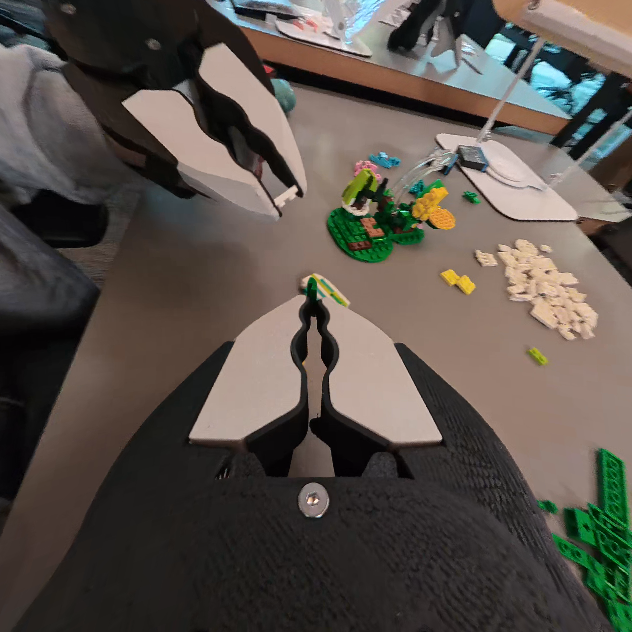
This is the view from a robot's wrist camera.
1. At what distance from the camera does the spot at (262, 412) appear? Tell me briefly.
Depth: 7.1 cm.
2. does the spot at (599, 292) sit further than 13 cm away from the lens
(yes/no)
Yes.
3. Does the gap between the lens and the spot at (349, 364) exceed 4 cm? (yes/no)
Yes.
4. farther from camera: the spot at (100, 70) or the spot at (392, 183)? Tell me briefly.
It would be the spot at (392, 183).
